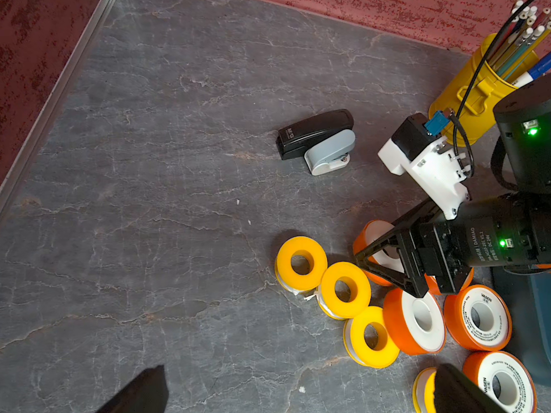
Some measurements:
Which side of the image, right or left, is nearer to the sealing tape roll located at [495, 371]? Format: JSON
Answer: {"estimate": "right"}
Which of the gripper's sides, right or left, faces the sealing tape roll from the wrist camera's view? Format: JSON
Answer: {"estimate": "right"}
